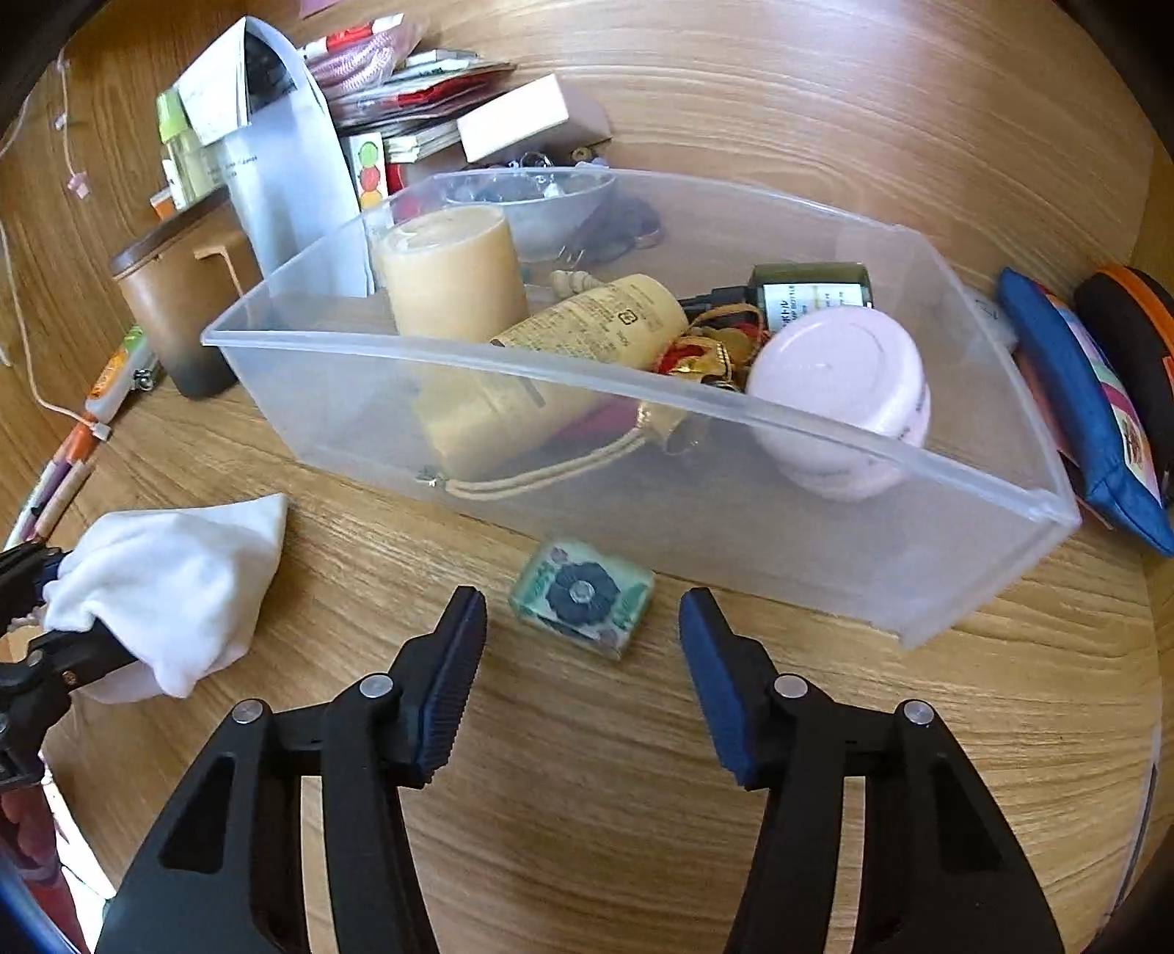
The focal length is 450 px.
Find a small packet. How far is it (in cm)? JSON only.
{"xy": [580, 594], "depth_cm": 12.0}
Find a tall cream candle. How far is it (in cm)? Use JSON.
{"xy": [450, 269], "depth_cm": 14.1}
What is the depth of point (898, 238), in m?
0.143
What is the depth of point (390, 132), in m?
0.185
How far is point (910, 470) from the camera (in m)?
0.065
